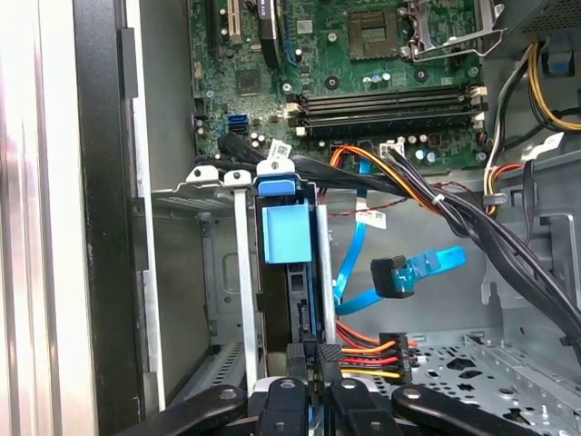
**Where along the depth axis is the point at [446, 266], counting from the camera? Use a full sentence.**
In camera coordinates, the point at [446, 266] has a depth of 184 millimeters.

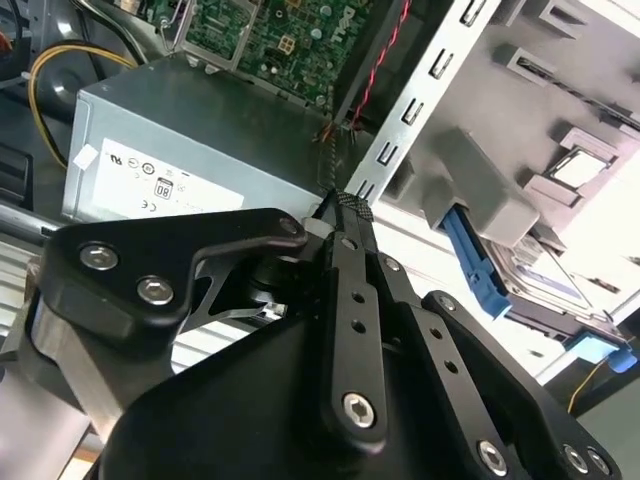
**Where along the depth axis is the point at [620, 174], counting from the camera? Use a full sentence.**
In camera coordinates, the point at [620, 174] has a depth of 368 millimeters.

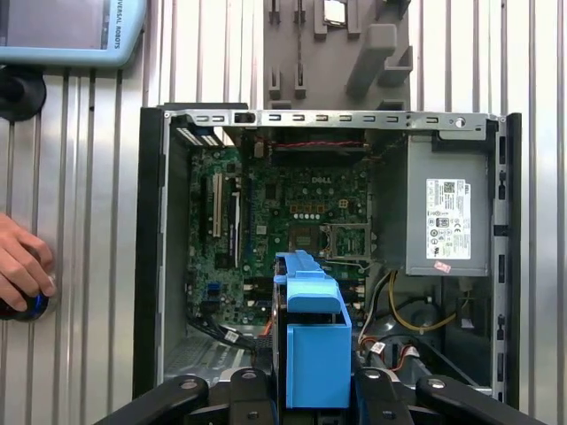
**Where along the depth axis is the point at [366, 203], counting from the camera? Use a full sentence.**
In camera coordinates, the point at [366, 203] has a depth of 480 millimeters.

